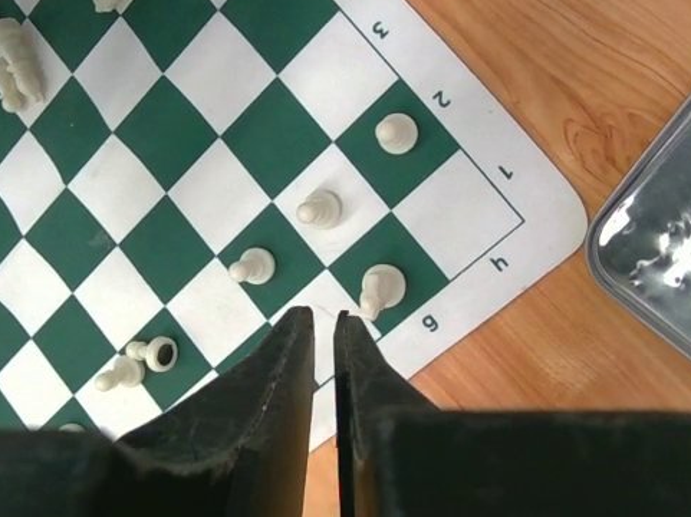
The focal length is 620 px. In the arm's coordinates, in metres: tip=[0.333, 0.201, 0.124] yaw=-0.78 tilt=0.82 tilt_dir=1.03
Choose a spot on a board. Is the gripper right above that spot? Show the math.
Board: at (92, 198)
Where the gripper would land: (402, 270)
Gap right in the image ~ -0.150 m
Gap up in the image ~ 0.031 m
Image right, in the arm's axes = (cos(yaw), sin(yaw)) = (cos(-0.78), sin(-0.78)) = (0.711, -0.703)
Image up, in the arm's axes = (-sin(yaw), cos(yaw)) = (0.703, 0.711)
Move = gap right * image right + gap up * image up = -0.150 * (0.711, -0.703) + 0.031 * (0.703, 0.711) = (-0.085, 0.127) m
Goal = tip + move = (0.333, 0.201) + (-0.085, 0.127) = (0.248, 0.328) m
Length of the move = sqrt((-0.085)**2 + 0.127**2) = 0.153 m
Lined up (within 0.02 m)? 0.153 >= 0.02, so no
